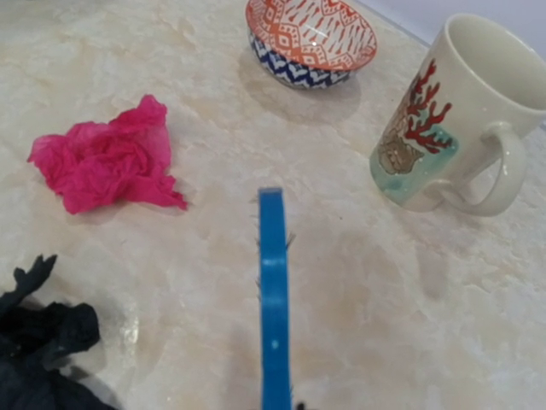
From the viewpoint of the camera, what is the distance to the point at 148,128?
0.291 m

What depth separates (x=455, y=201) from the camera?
28.0 cm

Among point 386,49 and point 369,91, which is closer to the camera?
point 369,91

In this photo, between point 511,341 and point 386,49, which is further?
point 386,49

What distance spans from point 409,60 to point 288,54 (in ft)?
0.507

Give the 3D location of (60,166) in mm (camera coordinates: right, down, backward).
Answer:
(-138, -26, -273)

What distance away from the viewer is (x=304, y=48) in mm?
406

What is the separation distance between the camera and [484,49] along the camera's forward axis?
28.8cm

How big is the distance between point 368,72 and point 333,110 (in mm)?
81

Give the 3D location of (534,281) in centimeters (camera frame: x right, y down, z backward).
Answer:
(23.5, 6.7, -34.6)

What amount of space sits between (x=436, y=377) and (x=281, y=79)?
259 mm

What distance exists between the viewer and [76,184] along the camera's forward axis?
0.256 m

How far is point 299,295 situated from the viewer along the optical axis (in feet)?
0.943

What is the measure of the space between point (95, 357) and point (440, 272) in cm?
25.4

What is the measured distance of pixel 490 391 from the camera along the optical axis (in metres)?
0.283

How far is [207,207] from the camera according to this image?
305mm

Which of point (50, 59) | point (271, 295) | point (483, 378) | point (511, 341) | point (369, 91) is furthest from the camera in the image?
point (369, 91)

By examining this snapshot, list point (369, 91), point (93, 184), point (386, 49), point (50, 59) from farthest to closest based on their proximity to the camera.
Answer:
point (386, 49) > point (369, 91) > point (50, 59) > point (93, 184)

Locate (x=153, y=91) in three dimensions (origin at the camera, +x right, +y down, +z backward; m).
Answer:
(-0.095, -0.094, -0.347)

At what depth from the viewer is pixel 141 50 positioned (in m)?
0.369

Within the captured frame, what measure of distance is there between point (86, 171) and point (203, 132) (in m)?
0.107

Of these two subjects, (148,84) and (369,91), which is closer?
(148,84)

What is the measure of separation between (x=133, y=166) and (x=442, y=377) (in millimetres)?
259
